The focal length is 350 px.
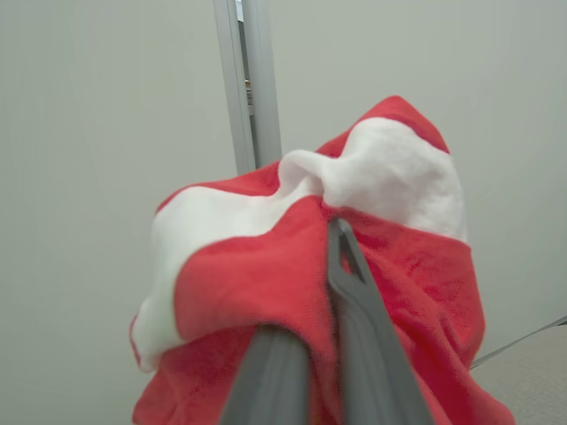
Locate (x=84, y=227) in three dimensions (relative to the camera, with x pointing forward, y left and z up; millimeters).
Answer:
(425, 221, -16)

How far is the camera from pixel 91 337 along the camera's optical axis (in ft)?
1.519

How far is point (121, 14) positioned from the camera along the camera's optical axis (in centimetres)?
38.4

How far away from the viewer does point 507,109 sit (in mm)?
592

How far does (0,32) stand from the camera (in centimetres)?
35.9

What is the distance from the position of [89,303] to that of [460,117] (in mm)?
608

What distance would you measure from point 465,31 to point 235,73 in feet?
1.246

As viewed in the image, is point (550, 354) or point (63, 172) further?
point (550, 354)

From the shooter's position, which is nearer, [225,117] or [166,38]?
[166,38]

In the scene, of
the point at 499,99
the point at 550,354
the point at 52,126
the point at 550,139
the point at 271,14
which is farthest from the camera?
the point at 550,139

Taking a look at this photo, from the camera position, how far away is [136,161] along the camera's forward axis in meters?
0.424

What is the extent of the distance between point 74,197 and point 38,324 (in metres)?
0.158

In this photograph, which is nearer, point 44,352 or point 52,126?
point 52,126

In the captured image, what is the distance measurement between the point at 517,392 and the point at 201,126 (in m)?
0.542

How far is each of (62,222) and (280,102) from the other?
0.286 metres

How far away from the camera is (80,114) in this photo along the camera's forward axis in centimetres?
39.7

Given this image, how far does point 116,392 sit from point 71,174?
0.289 m

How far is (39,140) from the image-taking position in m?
0.392

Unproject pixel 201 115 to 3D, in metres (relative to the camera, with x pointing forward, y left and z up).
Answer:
(0.436, 0.096, 0.117)

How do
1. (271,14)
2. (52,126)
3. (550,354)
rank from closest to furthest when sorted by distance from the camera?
1. (52,126)
2. (271,14)
3. (550,354)

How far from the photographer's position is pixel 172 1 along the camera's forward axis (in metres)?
0.396

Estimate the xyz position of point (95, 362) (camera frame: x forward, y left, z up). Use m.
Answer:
(0.472, 0.233, -0.188)

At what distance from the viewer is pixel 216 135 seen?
0.448 m
